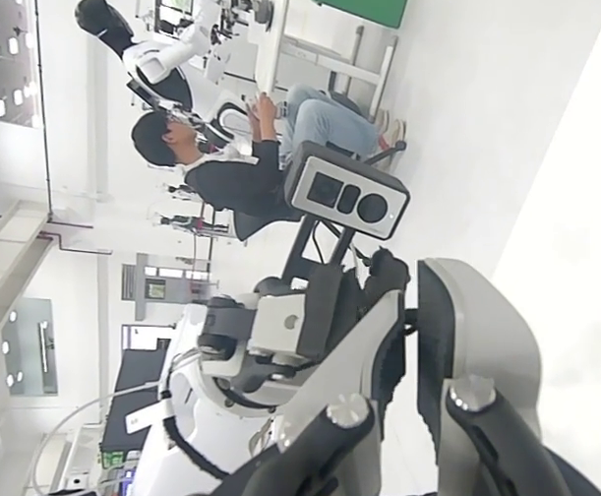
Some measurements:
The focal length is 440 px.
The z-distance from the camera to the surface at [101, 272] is 6.6 meters.
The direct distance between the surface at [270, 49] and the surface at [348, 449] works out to 2.7 meters.
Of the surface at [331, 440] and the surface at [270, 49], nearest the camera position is the surface at [331, 440].
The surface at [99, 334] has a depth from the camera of 6.4 meters.
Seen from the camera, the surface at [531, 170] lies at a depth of 1.3 meters.
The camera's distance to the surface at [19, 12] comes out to 6.4 meters.
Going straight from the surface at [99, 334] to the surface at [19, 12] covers 3.9 meters.
